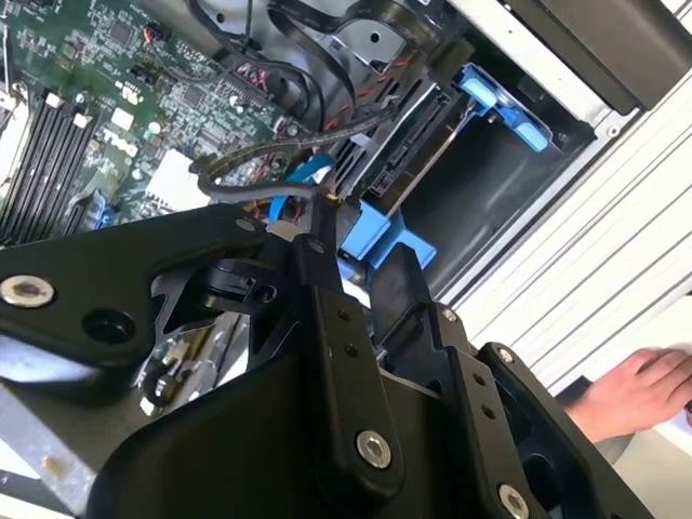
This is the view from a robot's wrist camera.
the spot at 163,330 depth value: 106 millimetres.
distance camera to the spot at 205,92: 310 millimetres.
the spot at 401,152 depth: 200 millimetres.
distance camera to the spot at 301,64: 308 millimetres.
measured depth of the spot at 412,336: 125 millimetres.
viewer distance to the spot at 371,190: 208 millimetres.
